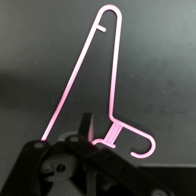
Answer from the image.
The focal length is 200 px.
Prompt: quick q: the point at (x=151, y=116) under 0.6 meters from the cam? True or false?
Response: true

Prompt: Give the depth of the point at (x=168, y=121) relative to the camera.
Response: It's about 362 millimeters away.

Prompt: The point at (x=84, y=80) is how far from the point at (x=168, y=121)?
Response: Around 171 millimeters.

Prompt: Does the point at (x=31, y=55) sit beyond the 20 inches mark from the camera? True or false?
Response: false

